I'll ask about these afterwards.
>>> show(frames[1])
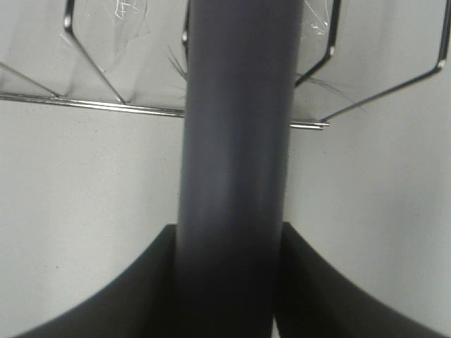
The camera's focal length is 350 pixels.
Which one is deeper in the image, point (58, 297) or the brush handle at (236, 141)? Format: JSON {"result": "point (58, 297)"}
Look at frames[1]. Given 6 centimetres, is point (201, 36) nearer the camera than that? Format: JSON {"result": false}
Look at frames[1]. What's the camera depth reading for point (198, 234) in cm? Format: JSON {"result_cm": 10.5}
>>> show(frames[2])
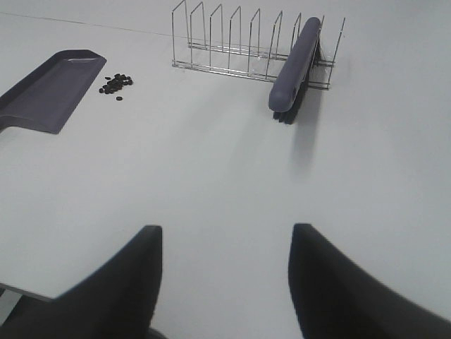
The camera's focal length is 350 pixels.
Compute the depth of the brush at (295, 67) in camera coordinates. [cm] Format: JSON {"result_cm": 45.5}
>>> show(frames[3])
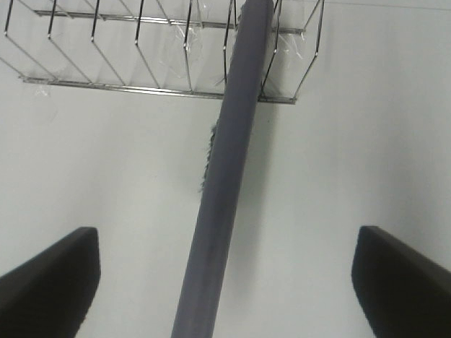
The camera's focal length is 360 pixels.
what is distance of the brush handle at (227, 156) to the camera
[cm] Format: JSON {"result_cm": 27.9}
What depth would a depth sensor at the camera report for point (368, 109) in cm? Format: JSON {"result_cm": 39.3}
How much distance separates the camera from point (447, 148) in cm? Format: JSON {"result_cm": 38.7}
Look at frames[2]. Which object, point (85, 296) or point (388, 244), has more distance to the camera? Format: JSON {"result": "point (388, 244)"}
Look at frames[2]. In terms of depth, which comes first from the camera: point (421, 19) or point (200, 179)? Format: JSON {"result": "point (200, 179)"}
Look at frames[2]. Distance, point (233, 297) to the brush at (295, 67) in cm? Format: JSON {"result_cm": 28.6}
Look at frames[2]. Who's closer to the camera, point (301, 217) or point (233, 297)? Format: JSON {"result": "point (233, 297)"}
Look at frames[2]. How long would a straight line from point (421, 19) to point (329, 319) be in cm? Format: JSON {"result_cm": 92.4}
